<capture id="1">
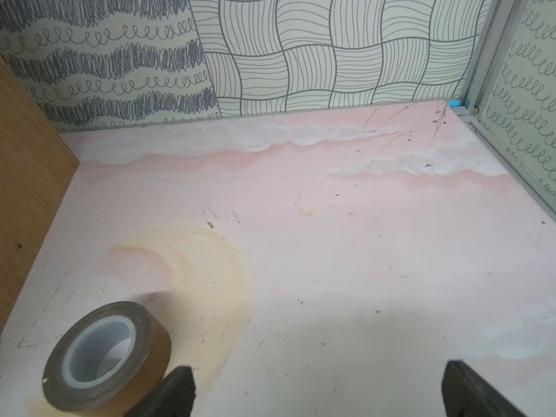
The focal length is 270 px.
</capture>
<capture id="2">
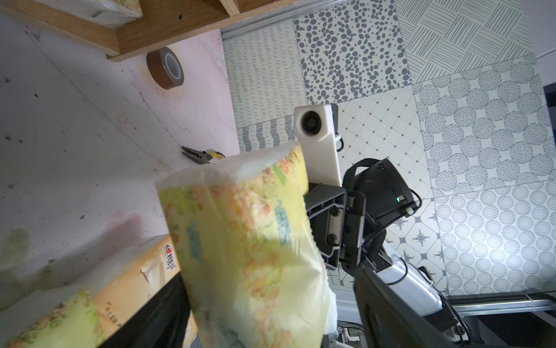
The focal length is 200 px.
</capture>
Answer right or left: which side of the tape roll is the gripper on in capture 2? Right.
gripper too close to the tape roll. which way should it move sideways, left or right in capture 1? Right.
